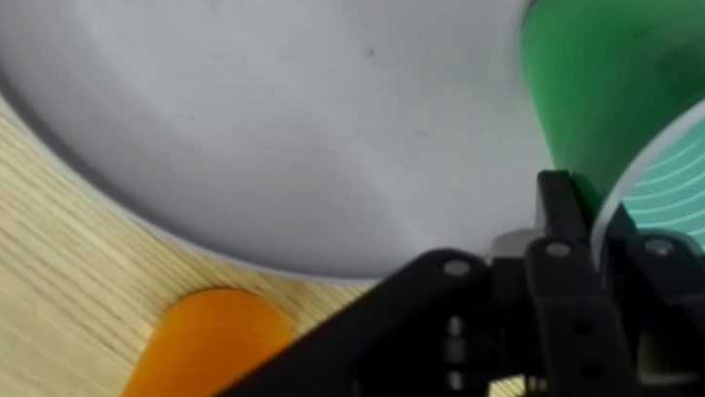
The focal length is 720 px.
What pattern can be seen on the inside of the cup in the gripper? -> Curved, concentric ridges
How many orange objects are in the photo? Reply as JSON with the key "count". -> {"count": 1}
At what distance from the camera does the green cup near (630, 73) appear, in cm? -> 15.4
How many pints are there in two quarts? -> Four pints
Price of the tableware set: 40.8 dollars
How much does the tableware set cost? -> The tableware set costs 40.8 dollars.
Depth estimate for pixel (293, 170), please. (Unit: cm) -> 26.7
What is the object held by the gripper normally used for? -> Holding drinks
